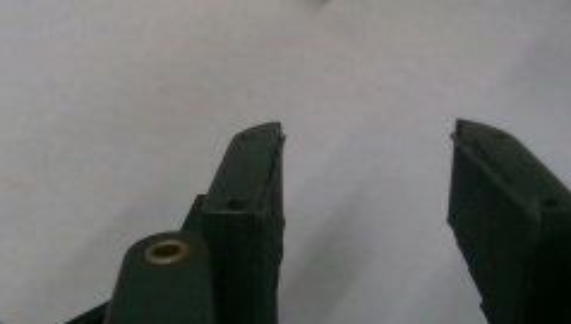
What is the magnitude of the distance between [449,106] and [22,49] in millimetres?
140

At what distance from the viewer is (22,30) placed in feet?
0.58

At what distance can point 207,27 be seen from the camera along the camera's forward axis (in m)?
0.18

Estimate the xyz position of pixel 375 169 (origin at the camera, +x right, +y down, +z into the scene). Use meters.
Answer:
(0.026, 0.002, 0.151)

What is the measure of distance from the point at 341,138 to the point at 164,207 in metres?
0.06

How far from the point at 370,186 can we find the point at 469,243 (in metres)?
0.06

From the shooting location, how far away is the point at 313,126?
0.16 m

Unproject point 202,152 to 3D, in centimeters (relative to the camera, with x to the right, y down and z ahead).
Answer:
(-2.4, -0.3, 15.4)

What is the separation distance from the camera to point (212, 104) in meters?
0.16

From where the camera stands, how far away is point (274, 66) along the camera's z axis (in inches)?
6.72

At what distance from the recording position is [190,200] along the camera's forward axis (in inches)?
5.74

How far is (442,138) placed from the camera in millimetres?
157

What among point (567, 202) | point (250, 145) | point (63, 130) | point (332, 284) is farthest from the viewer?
point (63, 130)

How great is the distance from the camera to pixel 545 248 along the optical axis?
7.0 cm

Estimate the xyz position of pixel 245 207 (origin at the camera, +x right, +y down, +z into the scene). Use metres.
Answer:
(-0.006, 0.006, 0.075)

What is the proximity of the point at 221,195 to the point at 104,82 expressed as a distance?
0.10 meters

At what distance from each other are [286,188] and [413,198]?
36 mm

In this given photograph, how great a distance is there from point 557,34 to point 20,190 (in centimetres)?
18.2

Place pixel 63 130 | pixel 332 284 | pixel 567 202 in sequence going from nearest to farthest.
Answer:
pixel 567 202 < pixel 332 284 < pixel 63 130

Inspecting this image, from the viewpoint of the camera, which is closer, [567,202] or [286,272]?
[567,202]

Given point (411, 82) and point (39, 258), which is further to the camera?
point (411, 82)

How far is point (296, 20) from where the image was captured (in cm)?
18.1
